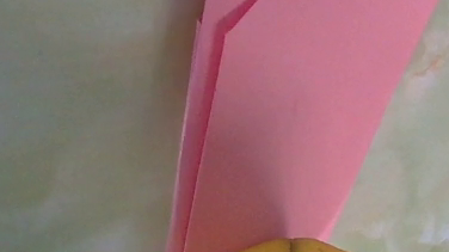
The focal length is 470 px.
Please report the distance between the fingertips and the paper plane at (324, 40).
About 4.0 centimeters
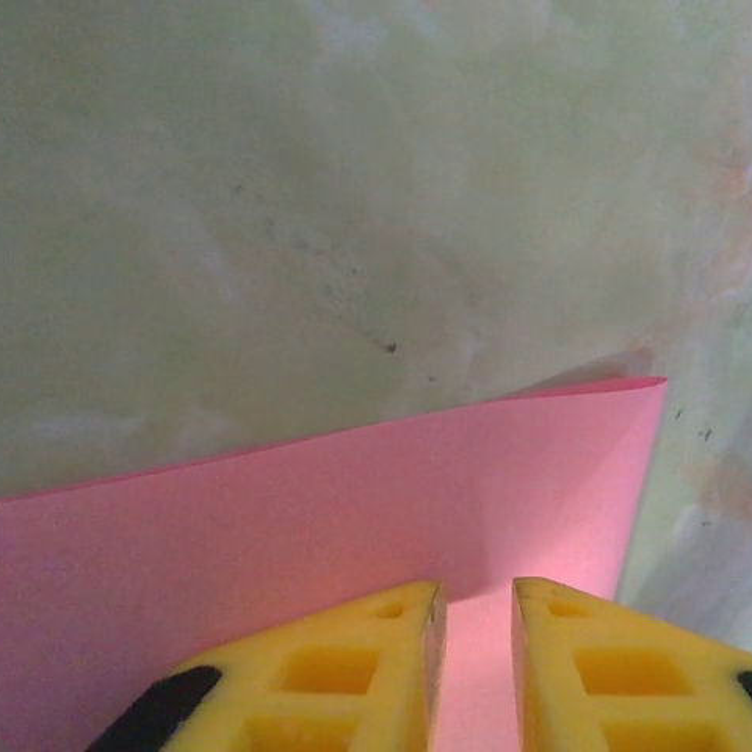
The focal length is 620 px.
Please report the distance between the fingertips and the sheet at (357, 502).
About 2.7 centimeters
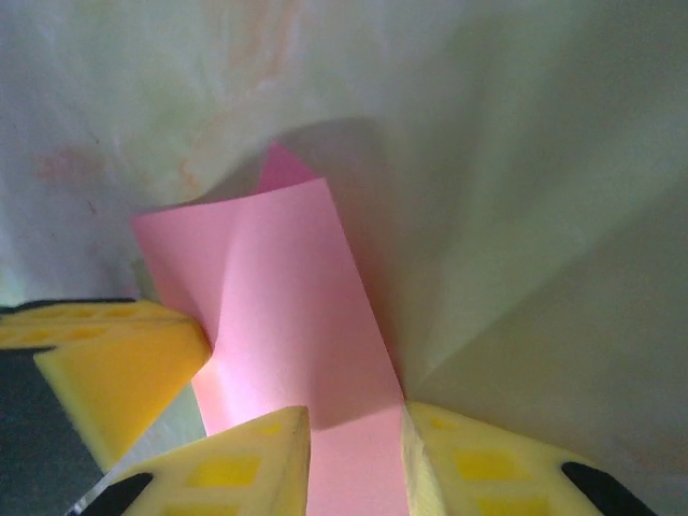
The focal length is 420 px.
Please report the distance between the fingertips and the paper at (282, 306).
About 3.2 centimeters
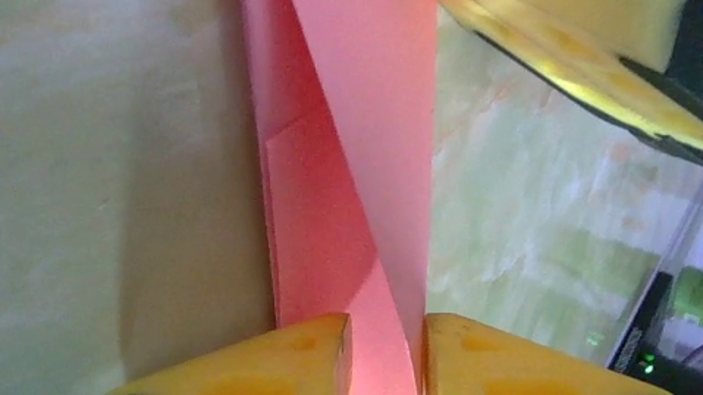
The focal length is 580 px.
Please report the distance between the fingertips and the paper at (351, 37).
About 4.5 centimeters
